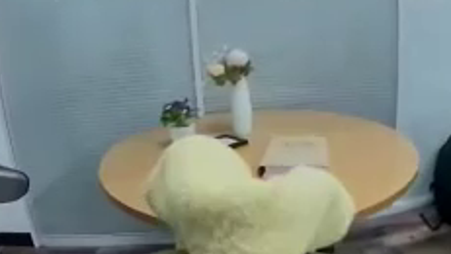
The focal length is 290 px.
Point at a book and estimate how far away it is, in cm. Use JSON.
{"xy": [297, 155], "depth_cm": 69.9}
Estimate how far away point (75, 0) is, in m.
1.249
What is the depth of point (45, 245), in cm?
144.1
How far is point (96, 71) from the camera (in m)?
1.325
